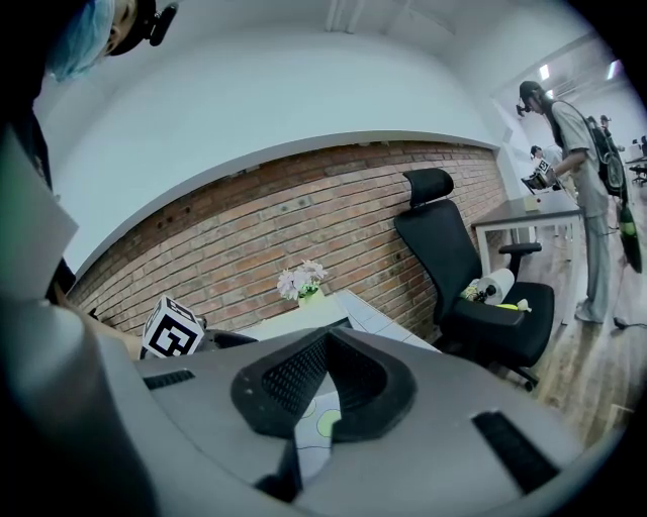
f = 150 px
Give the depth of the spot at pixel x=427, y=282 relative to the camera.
Around 83.6 centimetres.
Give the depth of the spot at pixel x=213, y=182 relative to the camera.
Around 60.8 centimetres.
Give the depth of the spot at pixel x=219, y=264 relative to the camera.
Around 62.3 centimetres.
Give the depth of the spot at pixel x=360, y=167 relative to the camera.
Around 74.9 centimetres.
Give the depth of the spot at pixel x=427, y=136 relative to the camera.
Around 74.6 centimetres.
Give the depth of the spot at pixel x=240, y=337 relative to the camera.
Around 24.6 centimetres.
